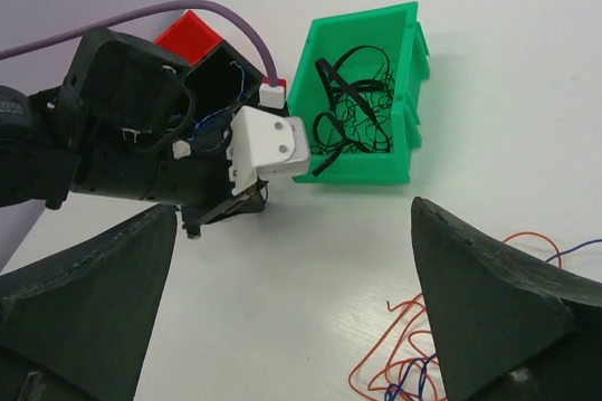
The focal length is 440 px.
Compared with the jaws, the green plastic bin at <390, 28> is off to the right.
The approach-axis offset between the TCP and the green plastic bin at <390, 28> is 0.32 meters.
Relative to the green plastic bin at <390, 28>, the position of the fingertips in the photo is lower.
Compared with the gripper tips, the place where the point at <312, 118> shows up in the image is higher.
